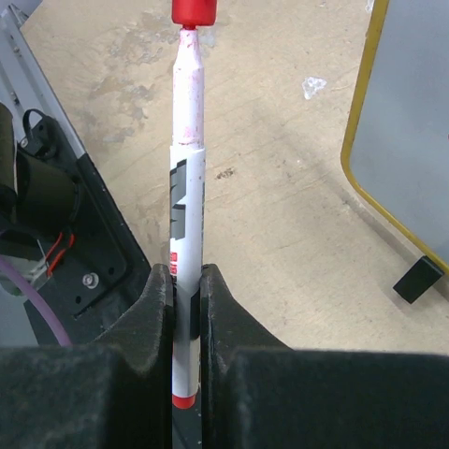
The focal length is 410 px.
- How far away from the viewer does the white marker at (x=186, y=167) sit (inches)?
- About 4.4 in from the camera.
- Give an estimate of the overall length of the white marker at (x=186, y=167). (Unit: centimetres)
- 11.4 cm end to end.
